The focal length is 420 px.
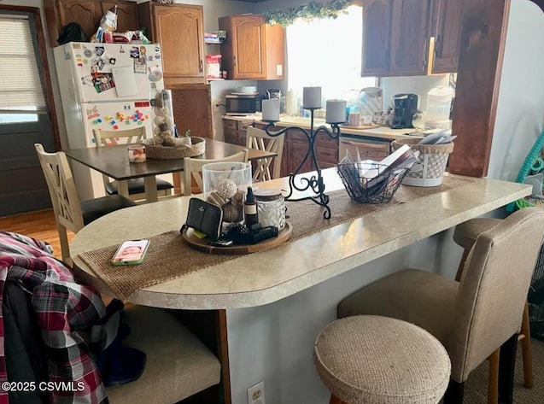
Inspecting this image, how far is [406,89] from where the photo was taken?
4.07m

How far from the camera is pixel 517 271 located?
1333 mm

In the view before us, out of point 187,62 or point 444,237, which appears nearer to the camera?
point 444,237

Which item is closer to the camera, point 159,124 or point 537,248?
point 537,248

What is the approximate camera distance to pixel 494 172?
207 cm

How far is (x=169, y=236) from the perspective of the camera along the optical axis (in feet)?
4.26

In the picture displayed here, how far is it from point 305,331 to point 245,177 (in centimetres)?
55

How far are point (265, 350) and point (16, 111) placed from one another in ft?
14.1

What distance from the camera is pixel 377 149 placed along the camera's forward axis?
359 cm

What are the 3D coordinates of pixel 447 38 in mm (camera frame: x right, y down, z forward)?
(1350, -1258, 3241)

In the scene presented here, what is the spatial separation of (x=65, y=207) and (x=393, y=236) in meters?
2.09

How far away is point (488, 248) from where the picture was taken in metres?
1.14

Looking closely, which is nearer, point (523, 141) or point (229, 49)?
point (523, 141)

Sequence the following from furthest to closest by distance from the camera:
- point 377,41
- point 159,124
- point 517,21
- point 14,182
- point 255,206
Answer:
point 14,182
point 377,41
point 159,124
point 517,21
point 255,206

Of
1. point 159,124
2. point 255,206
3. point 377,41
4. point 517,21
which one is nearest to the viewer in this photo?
point 255,206

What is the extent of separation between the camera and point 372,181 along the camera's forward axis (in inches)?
60.8

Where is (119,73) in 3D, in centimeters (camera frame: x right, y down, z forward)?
(-142, -121, 394)

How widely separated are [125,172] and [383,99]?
9.41 feet

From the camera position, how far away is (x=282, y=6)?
528 centimetres

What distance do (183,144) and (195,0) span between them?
3113 millimetres

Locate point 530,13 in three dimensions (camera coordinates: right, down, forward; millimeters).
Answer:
(1187, -866, 1927)

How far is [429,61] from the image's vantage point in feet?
11.2

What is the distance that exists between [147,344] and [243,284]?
1.35 ft
